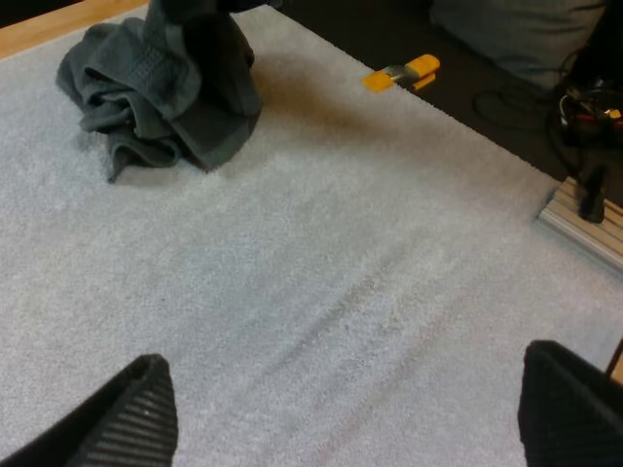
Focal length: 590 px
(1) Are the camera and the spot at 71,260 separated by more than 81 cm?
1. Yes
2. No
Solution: 2. No
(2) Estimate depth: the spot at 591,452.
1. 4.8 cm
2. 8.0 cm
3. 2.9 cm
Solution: 2. 8.0 cm
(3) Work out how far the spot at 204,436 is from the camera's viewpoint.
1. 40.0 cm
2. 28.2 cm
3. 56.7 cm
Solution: 1. 40.0 cm
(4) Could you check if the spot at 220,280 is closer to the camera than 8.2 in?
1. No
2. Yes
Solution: 1. No
